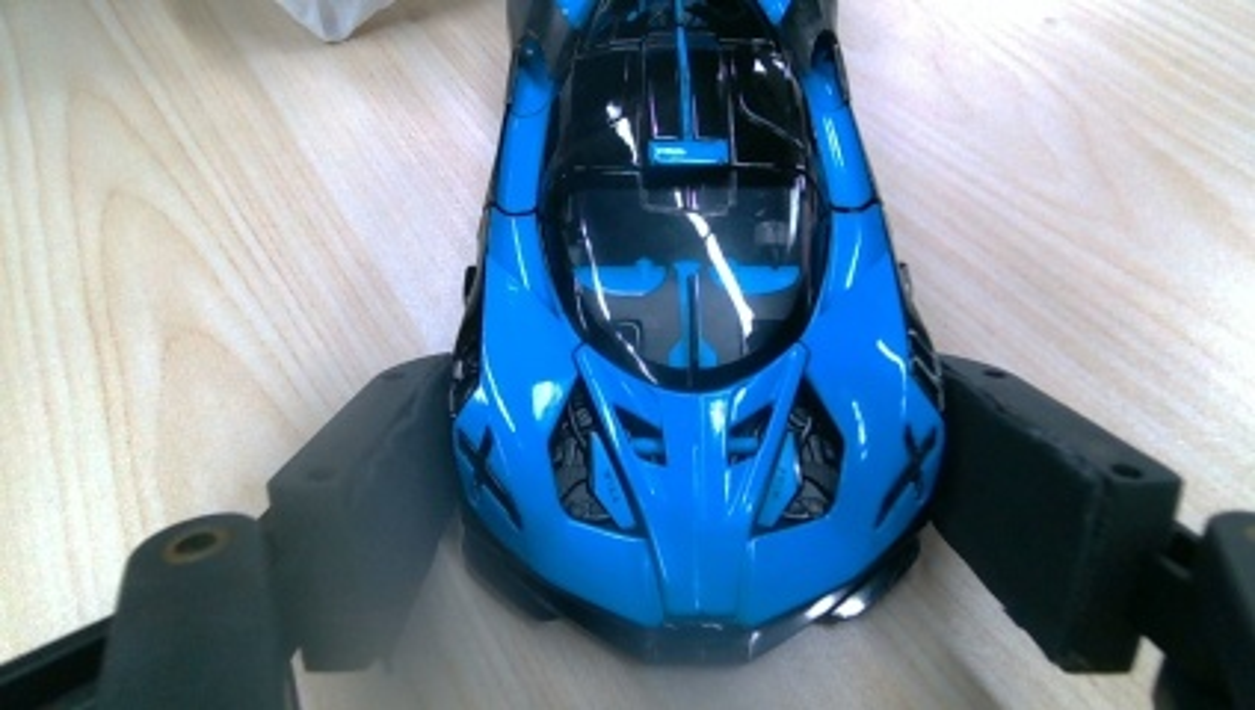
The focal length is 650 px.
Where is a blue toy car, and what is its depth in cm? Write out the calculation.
Pixel: (694, 397)
Endpoints: (463, 329), (922, 329)
Size in the image = 922 − 463 = 459 px
Actual size ≈ 6.3 cm
Distance = focal length × actual size / size in the image = 650 × 6.3 / 459 = 8.9 cm
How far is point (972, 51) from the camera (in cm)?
15.6
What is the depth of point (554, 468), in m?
0.084
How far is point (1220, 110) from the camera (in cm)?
14.4
